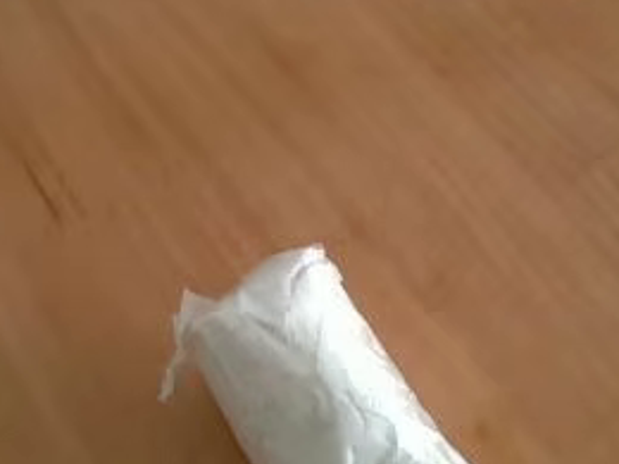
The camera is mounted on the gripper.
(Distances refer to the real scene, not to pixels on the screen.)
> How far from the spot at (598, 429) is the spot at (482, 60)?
approx 14.8 centimeters
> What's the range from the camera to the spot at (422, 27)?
Maybe 36.7 centimeters.
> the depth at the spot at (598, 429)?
Looks like 27.6 centimeters.
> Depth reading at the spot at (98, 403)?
Depth: 27.7 centimeters.
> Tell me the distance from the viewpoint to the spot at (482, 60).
35.7 centimeters or so.
